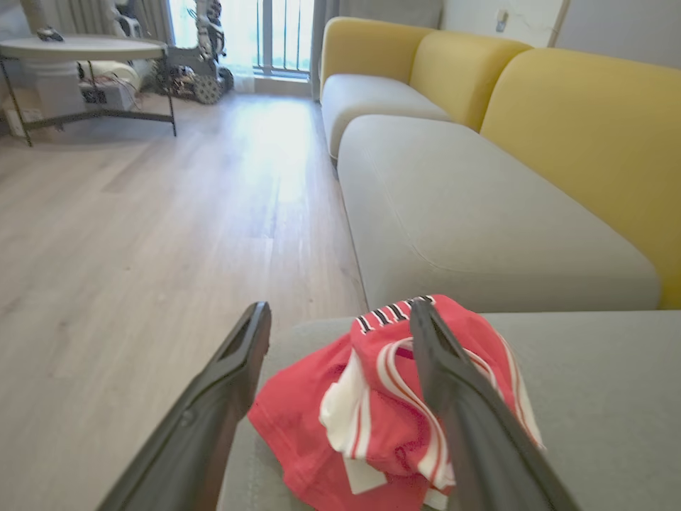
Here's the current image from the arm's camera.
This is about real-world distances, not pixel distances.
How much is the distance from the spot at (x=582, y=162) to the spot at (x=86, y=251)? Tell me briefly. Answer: Somewhere around 150.7 centimeters.
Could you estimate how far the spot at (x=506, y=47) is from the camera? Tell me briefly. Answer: Roughly 149.5 centimeters from the viewpoint.
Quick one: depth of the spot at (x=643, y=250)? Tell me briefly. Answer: I'd say 76.7 centimeters.
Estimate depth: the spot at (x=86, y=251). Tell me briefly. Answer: The spot at (x=86, y=251) sits about 111.0 centimeters away.
